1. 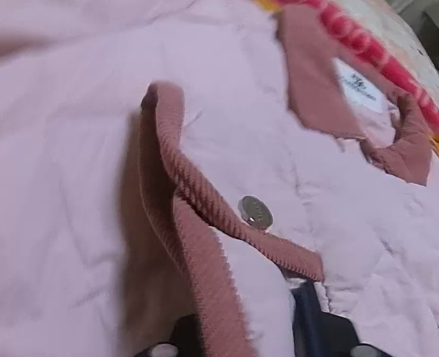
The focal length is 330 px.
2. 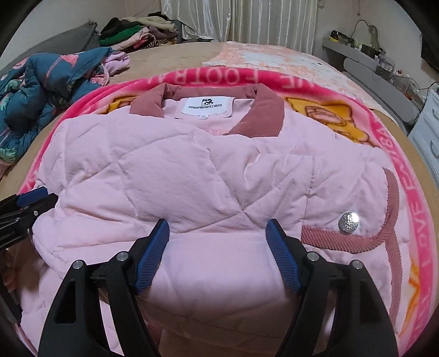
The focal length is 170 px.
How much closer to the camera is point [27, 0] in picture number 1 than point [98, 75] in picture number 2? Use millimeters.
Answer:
338 mm.
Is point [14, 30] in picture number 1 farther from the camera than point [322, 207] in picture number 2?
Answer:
Yes.
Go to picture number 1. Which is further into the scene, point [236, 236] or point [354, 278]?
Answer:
Point [354, 278].
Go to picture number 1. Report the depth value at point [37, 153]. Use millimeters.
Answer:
116 mm.
